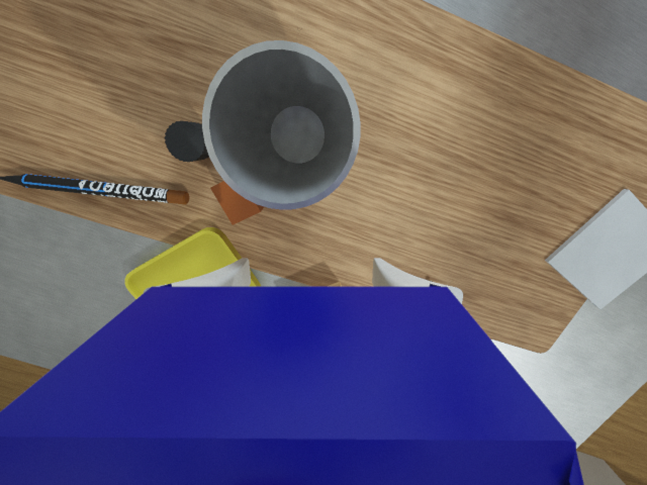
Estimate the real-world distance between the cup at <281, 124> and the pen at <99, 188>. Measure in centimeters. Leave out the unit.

15.3

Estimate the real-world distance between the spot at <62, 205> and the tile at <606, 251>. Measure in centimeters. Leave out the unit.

48.0

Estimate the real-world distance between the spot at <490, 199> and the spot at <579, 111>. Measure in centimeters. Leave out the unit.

9.0

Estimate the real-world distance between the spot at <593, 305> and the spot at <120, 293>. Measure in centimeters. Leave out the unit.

46.4

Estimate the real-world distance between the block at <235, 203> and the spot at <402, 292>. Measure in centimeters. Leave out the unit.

15.7

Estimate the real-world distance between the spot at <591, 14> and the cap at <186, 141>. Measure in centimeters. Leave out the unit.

30.3

